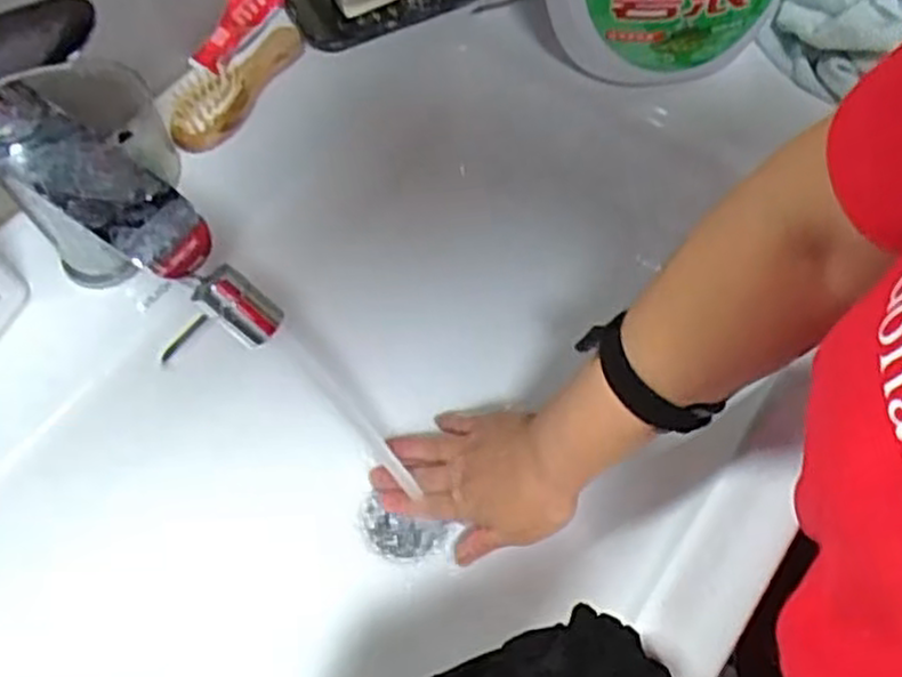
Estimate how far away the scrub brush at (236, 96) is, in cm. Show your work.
Opposite edges: (170, 135), (304, 45)
Real size parallel to the image plane ≈ 11.4 cm
Size in pixels = √((304 - 170)² + (135 - 45)²) = 161 px
Focal length ≈ 840 px
Distance from the camera = focal length · real size / size in pixels = 840 · 11.4 / 161 = 59.5 cm
